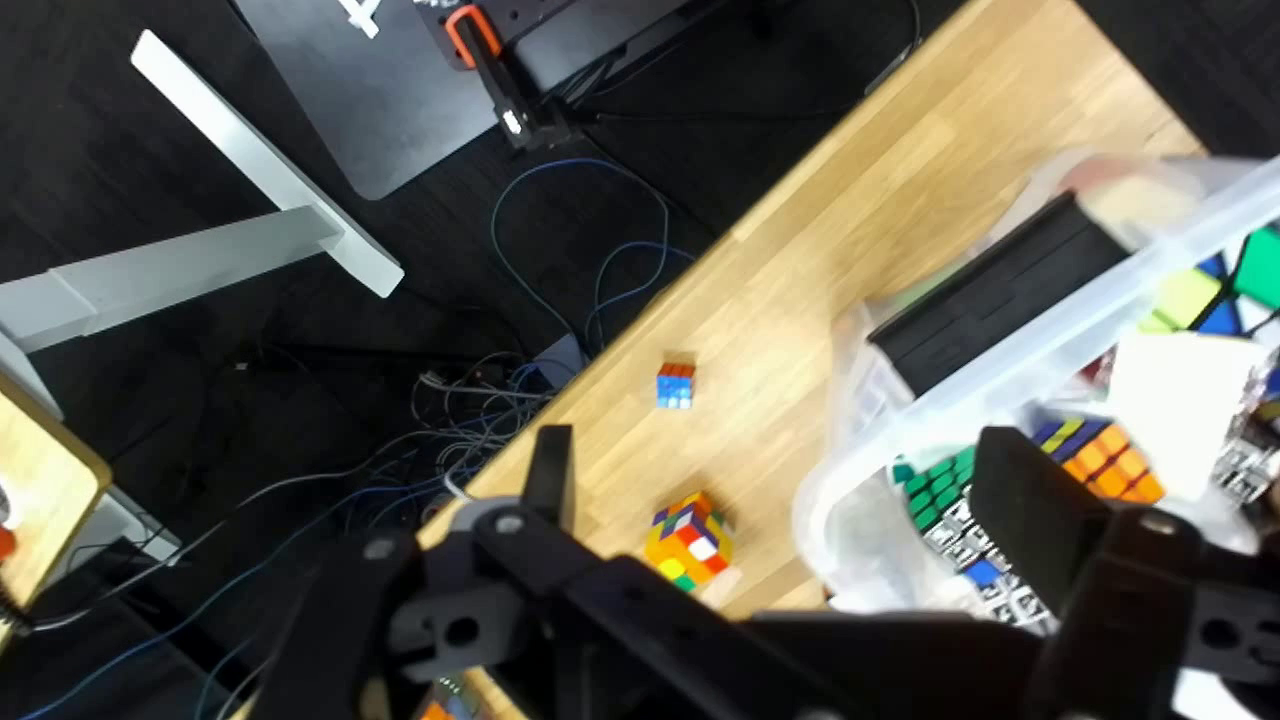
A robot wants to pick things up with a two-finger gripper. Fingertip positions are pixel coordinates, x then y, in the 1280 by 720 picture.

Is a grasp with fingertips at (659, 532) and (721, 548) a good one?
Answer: No

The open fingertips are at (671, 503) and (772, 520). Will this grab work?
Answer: No

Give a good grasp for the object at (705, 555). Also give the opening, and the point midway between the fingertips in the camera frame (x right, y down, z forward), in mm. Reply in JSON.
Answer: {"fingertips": [[642, 530], [739, 550]], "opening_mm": 90, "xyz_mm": [46, 162, 672]}

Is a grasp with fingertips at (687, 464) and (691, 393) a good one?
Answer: No

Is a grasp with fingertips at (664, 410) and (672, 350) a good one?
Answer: Yes

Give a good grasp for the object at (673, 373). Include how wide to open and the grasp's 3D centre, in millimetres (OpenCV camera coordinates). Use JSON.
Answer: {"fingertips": [[649, 379], [704, 384]], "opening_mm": 49, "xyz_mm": [32, 17, 647]}

